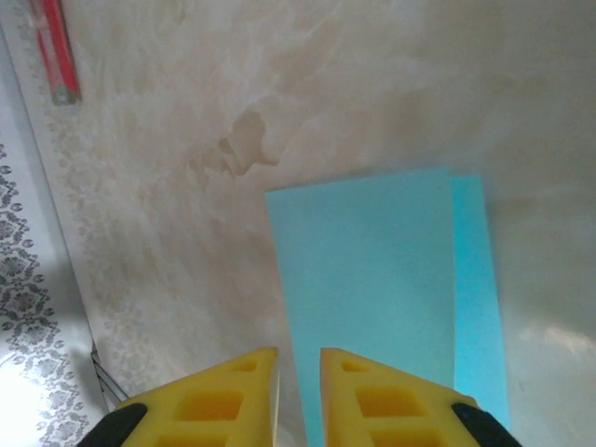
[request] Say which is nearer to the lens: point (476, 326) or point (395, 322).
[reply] Going with point (476, 326).
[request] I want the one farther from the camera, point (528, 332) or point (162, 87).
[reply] Point (162, 87).
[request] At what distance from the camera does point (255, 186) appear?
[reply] It's roughly 0.176 m from the lens.
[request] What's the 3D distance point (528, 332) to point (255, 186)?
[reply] Approximately 0.123 m.
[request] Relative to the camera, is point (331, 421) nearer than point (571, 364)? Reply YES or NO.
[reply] YES
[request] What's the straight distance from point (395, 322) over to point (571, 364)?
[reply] Approximately 0.053 m.
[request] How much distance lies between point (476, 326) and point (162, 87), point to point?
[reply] The distance is about 0.207 m.
